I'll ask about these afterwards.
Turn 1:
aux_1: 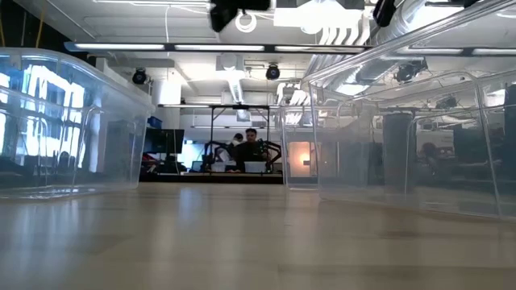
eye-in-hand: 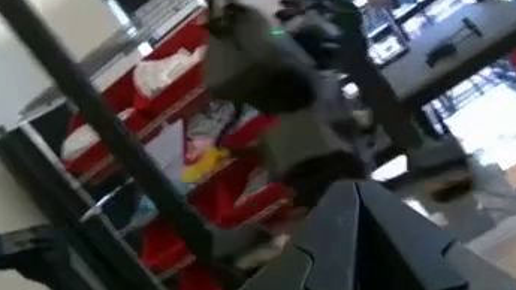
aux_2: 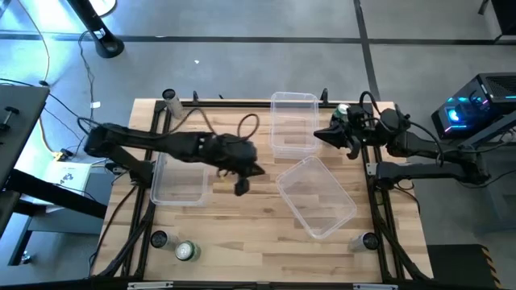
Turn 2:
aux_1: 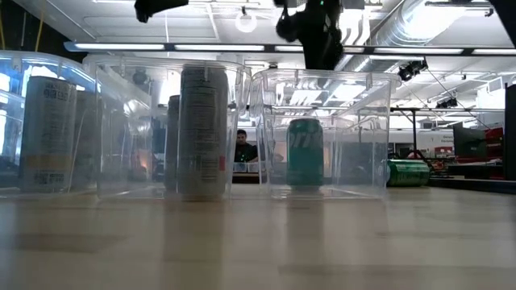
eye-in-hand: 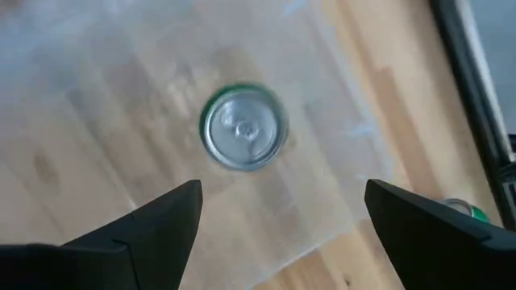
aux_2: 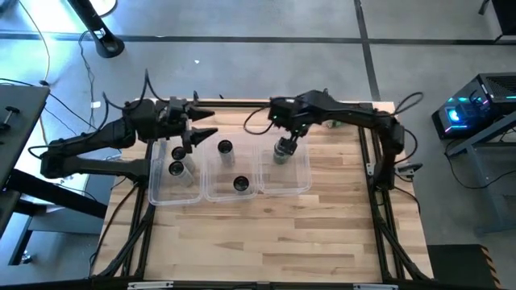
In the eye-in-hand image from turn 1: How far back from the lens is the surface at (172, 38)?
283 centimetres
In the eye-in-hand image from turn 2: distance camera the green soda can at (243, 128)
17 centimetres
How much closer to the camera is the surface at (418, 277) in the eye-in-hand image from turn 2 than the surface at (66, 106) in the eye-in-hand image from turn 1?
311 centimetres
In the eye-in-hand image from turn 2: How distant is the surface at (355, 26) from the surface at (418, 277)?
28 centimetres
